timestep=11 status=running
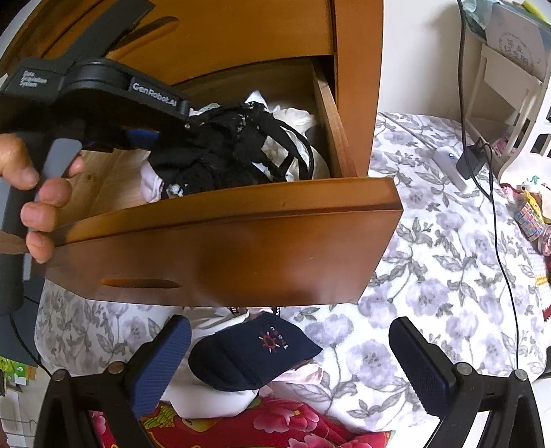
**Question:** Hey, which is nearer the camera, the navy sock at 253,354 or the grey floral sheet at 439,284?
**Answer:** The navy sock.

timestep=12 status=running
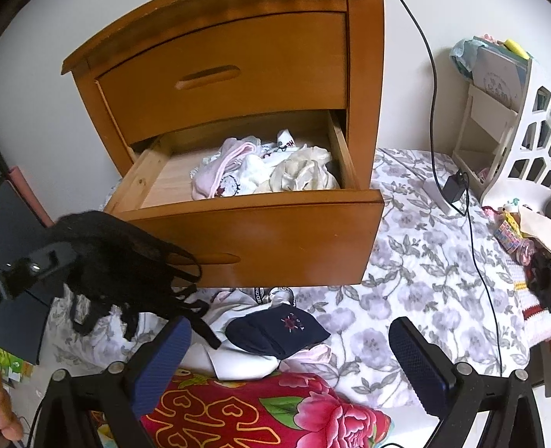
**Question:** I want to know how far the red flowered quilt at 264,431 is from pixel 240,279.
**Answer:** 18.2 centimeters.

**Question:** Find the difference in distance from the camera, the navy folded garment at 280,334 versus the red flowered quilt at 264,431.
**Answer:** 15.9 centimeters.

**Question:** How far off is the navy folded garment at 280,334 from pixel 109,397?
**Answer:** 29.4 centimeters.

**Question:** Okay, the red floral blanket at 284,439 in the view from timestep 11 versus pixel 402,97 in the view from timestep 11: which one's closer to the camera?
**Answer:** The red floral blanket at 284,439 in the view from timestep 11.

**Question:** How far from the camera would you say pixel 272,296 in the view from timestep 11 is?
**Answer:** 18.5 centimeters.

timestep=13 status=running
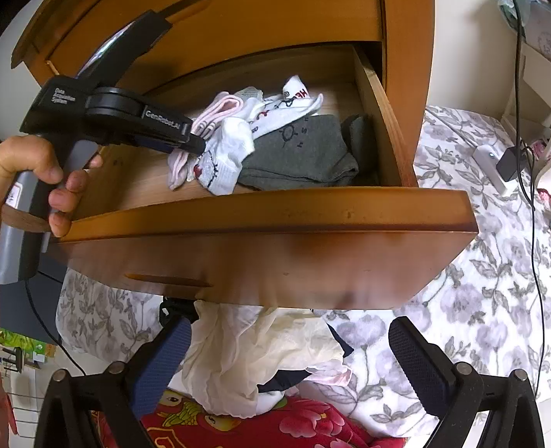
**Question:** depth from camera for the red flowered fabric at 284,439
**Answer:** 14.9 centimeters.

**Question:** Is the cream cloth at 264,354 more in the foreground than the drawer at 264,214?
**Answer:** No.

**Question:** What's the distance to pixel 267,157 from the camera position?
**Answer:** 20.9 centimeters.

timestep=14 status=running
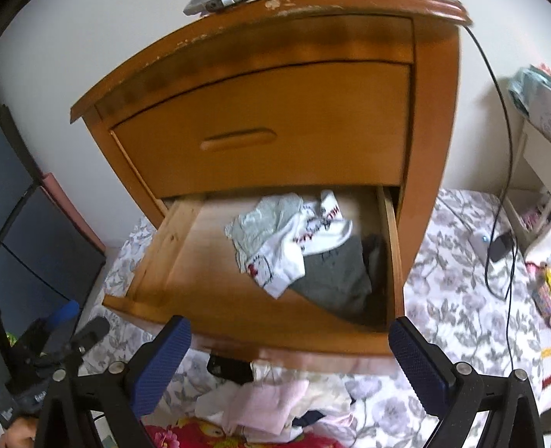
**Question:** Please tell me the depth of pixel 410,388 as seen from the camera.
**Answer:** 29.5 centimeters.

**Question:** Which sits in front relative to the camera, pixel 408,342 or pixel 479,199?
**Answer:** Pixel 408,342.

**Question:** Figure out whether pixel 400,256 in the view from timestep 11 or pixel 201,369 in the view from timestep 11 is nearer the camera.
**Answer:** Pixel 201,369 in the view from timestep 11.

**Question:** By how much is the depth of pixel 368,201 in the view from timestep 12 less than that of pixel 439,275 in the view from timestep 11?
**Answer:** 12.2 centimeters.

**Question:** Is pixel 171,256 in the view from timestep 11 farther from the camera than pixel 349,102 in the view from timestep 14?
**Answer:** No.

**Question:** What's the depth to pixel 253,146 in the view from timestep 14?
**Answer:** 26.8 centimeters.

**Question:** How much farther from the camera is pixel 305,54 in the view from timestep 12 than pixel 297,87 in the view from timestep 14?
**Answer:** 4.5 centimeters.

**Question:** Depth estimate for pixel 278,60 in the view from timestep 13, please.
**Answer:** 28.6 centimeters.

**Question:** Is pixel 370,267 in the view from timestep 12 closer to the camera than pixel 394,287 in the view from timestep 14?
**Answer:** No.

